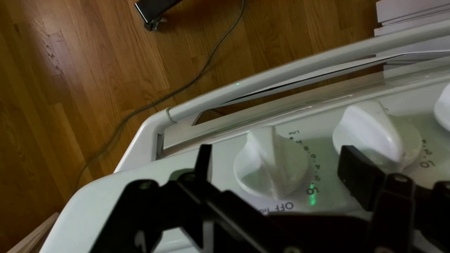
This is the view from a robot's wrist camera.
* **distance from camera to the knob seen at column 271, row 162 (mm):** 156
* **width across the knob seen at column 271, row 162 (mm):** 46
